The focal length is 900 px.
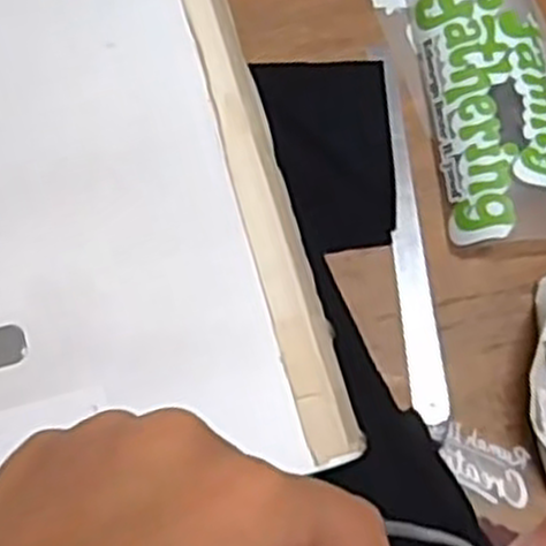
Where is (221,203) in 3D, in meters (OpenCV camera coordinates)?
(-0.033, -0.045, 0.574)

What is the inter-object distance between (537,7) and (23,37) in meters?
0.479

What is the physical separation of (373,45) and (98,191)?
34.0 cm

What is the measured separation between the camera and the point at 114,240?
564 mm

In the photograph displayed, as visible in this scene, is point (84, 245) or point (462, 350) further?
point (462, 350)

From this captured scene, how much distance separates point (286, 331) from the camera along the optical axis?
21.95 inches

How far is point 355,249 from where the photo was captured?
0.750m

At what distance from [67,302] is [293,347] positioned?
0.463ft

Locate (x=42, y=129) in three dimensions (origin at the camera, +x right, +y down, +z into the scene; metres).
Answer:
(-0.152, -0.094, 0.583)

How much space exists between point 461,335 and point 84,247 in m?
0.333

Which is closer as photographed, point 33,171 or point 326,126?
point 33,171

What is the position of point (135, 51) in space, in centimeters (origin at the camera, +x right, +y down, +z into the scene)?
(-9.3, -15.0, 59.8)

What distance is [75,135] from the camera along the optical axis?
581 mm

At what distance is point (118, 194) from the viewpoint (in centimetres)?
57.2

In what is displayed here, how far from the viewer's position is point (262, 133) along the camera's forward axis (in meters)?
0.604

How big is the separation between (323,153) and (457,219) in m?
0.126

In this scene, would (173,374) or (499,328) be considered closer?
(173,374)

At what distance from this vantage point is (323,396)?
0.548 m

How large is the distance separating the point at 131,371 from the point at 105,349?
0.070ft

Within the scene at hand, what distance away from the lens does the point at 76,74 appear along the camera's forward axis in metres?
0.594

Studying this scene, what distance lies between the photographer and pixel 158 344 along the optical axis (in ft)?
1.801
